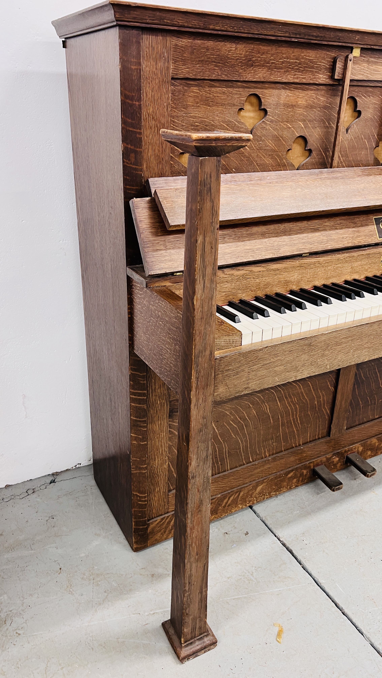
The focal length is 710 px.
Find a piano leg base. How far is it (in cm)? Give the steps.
Position in the image: (191, 645)
Endpoints: (167, 638), (215, 647)
Apparent span = √((215 − 167)² + (647 − 638)²) = 49 px
Actual span ≈ 10.9 cm
Depth = focal length × actual span / apparent span = 710 × 10.9 / 49 = 157.9 cm
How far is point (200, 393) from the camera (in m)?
1.375
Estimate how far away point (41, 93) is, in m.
1.786
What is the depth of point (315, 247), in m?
1.733
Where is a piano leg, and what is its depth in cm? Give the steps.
Position in the image: (196, 416)
Endpoints: (183, 660), (203, 158)
Apparent span = √((203 − 183)² + (660 − 158)²) = 502 px
Actual span ≈ 99.2 cm
Depth = focal length × actual span / apparent span = 710 × 99.2 / 502 = 140.3 cm
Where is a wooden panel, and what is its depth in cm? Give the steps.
Position in the image: (102, 260)
Endpoints: (90, 36), (130, 544)
Apparent span = √((130 − 90)² + (544 − 36)²) = 510 px
Actual span ≈ 124.1 cm
Depth = focal length × actual span / apparent span = 710 × 124.1 / 510 = 172.8 cm
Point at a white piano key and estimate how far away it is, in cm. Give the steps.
Position in the image: (258, 325)
Endpoints: (223, 307), (280, 336)
Apparent span = √((280 − 223)² + (336 − 307)²) = 64 px
Actual span ≈ 13.2 cm
Depth = focal length × actual span / apparent span = 710 × 13.2 / 64 = 146.4 cm
